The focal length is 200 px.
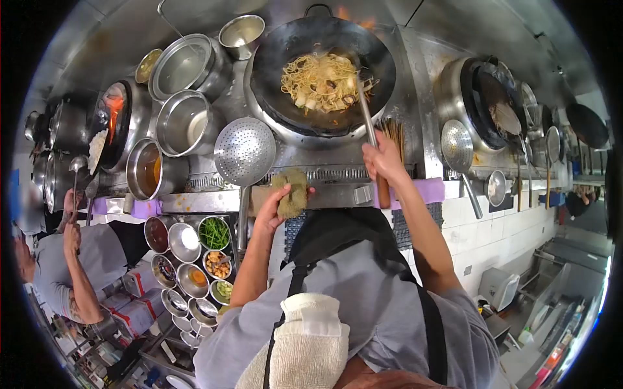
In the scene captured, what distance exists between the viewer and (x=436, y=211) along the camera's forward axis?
1400 millimetres

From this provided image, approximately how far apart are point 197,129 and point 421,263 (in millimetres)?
882

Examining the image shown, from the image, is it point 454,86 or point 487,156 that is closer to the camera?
point 454,86

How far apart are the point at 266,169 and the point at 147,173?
1.752 feet

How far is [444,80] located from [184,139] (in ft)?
3.83

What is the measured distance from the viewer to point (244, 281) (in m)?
0.42

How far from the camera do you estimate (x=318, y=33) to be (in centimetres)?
52.9

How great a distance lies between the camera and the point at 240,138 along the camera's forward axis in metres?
0.67

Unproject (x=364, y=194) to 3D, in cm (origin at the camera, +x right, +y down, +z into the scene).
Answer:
(15.5, 0.1, 62.9)

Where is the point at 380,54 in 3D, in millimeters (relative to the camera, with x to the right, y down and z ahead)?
(207, -455, 507)

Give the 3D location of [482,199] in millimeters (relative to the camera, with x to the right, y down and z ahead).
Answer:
(1570, 54, 1400)

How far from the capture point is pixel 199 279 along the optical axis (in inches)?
24.73

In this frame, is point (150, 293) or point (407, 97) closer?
point (407, 97)

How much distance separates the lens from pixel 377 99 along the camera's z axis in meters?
0.54

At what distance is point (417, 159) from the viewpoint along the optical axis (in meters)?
0.71

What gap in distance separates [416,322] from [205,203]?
2.350ft

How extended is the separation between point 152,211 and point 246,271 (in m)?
0.54

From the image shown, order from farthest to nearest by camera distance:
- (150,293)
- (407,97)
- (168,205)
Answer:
(150,293) > (407,97) > (168,205)

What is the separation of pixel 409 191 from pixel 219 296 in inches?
30.70

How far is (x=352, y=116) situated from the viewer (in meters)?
0.55

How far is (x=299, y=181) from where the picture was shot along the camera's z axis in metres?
0.53

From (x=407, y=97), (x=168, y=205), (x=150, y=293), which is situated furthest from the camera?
(x=150, y=293)
